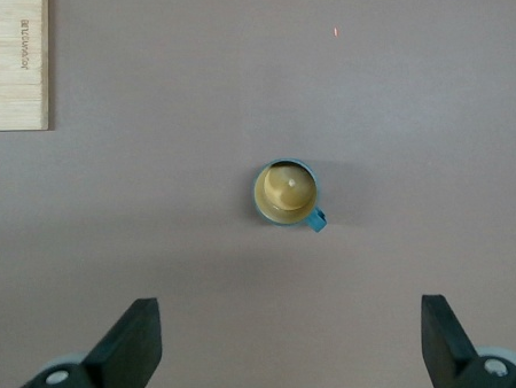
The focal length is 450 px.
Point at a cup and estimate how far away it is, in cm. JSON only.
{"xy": [286, 186], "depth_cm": 62.0}
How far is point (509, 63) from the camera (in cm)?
63.2
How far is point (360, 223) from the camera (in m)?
0.630
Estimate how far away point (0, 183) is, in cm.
63.0
